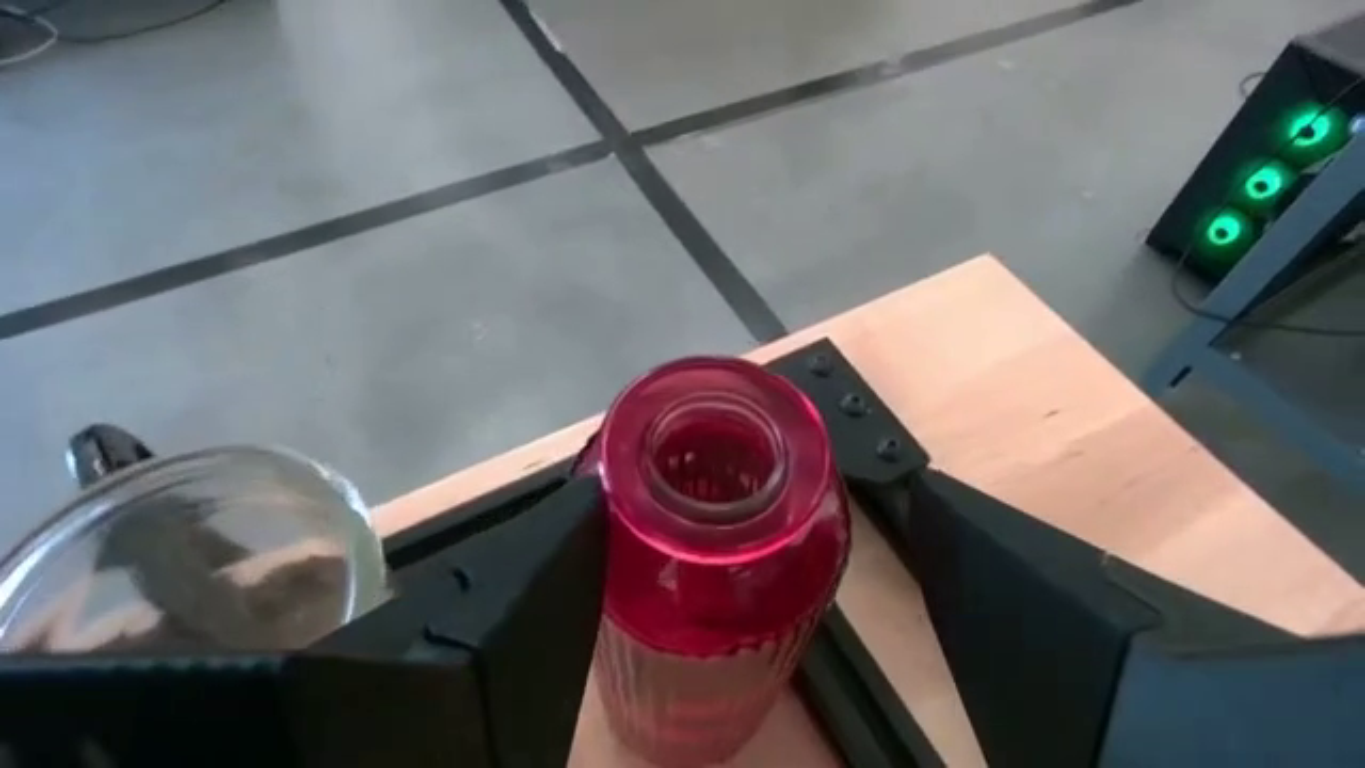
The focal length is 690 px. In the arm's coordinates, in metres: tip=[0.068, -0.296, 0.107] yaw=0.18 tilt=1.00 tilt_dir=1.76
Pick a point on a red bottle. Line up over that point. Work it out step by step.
Red bottle: pixel (709, 457)
Going straight down, the gripper lands at: (762, 502)
Gap right in the image ≈ -0.008 m
Gap up in the image ≈ 0.010 m
Image right, in the arm's axes = (cos(yaw), sin(yaw)) = (cos(0.18), sin(0.18)) = (0.984, 0.179)
Image up, in the arm's axes = (-sin(yaw), cos(yaw)) = (-0.179, 0.984)
Move = gap right × image right + gap up × image up = -0.008 × (0.984, 0.179) + 0.010 × (-0.179, 0.984) = (-0.010, 0.008) m
Goal = tip + move = (0.068, -0.296) + (-0.010, 0.008) = (0.058, -0.288) m
Distance to move = √((-0.010)² + 0.008²) = 0.013 m
Lined up before the move (within 0.02 m)? 0.013 < 0.02, so yes
